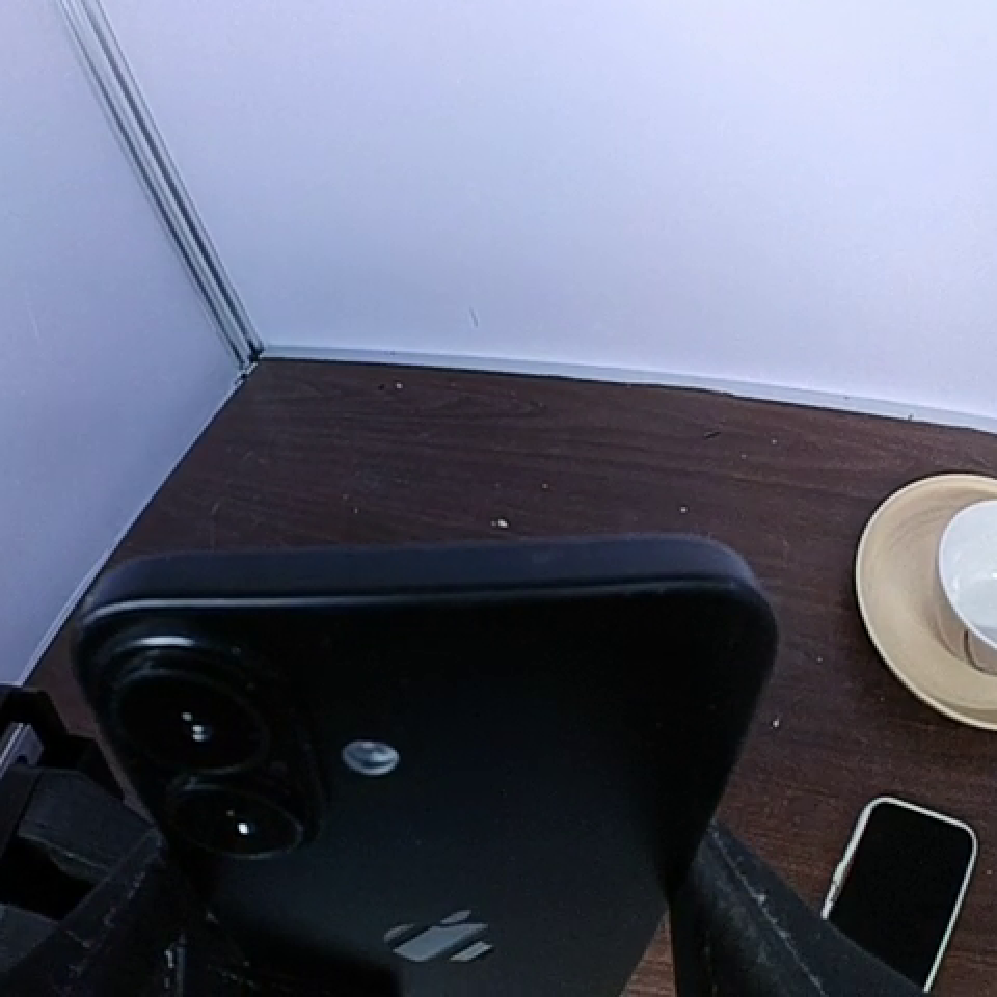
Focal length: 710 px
<question>how far r the fingers from the black phone at x=445, y=771
Answer in cm. No need to be exact. Reply in plain English.</question>
<answer>The black phone at x=445, y=771 is 3 centimeters away.</answer>
